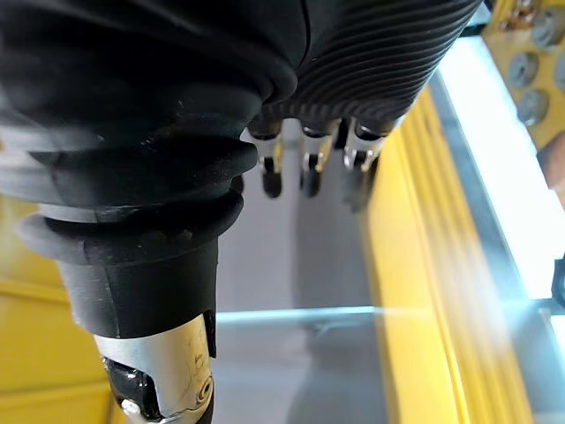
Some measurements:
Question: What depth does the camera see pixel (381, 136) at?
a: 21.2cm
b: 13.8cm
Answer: b

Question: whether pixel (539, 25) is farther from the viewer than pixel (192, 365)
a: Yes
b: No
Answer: a

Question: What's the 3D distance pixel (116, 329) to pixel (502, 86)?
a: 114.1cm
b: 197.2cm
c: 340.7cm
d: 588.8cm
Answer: a

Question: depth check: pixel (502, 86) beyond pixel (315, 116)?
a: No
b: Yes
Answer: b

